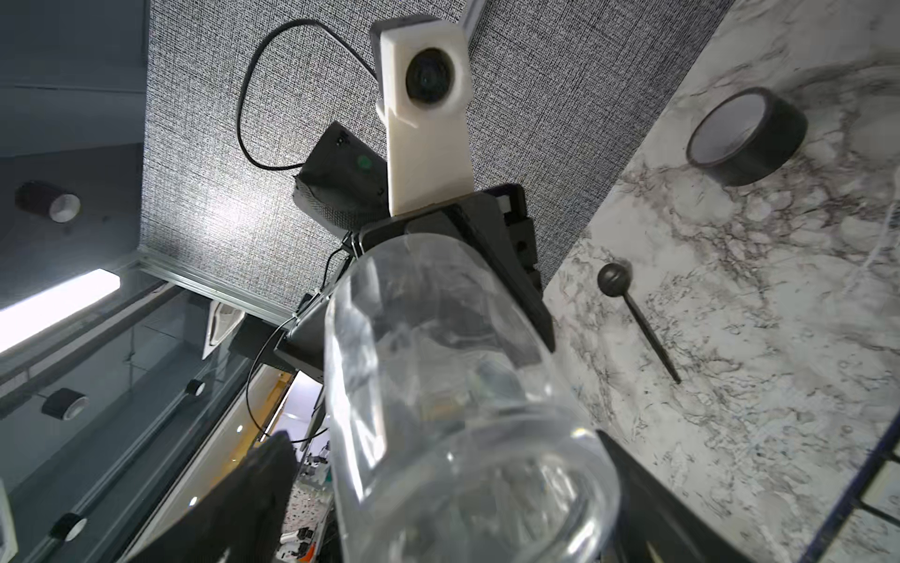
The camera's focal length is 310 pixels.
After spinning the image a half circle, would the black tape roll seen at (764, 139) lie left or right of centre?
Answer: left
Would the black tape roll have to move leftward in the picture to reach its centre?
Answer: yes
